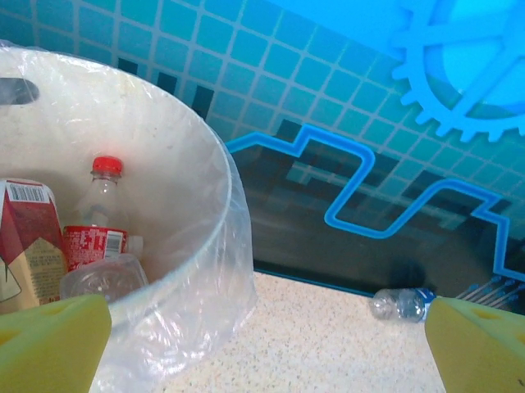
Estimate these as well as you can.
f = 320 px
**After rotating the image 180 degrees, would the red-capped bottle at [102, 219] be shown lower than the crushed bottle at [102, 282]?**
yes

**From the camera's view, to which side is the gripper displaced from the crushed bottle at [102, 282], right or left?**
right

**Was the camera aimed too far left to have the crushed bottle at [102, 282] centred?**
no

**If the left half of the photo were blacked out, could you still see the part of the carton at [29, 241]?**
no

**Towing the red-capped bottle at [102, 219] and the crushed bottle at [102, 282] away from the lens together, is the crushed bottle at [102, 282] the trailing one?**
yes

